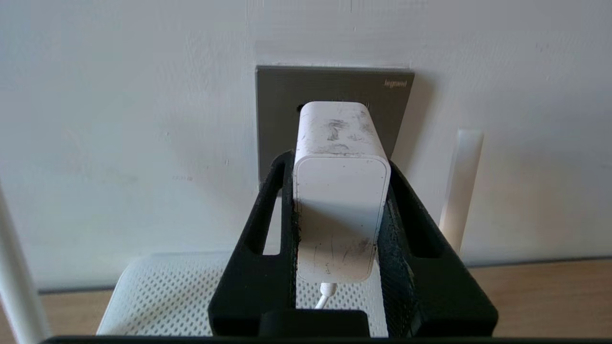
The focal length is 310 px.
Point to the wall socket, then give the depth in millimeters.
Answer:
(282, 114), 183 millimeters

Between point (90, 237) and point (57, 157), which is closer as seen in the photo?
point (57, 157)

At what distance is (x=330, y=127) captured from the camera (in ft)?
0.359

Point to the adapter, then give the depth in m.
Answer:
(341, 191), 0.099 m

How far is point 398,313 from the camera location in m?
0.080

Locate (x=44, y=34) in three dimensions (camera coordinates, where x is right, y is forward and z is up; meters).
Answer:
(-0.124, 0.148, 0.068)

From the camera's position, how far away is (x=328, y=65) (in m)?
0.176

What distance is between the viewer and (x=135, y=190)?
0.214 metres

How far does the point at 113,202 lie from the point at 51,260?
0.085m

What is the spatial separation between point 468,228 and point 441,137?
11.8 cm

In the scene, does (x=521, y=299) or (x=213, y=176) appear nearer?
(x=213, y=176)

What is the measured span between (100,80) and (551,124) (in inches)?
11.91

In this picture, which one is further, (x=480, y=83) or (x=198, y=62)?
(x=480, y=83)

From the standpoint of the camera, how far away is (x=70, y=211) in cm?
21.8

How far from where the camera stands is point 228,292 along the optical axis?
6.9 cm

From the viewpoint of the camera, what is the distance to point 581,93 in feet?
0.716

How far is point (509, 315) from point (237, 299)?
0.281m

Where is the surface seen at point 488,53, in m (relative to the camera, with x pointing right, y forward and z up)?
(0.112, 0.188, 0.075)

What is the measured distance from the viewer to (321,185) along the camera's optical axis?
9.8 centimetres
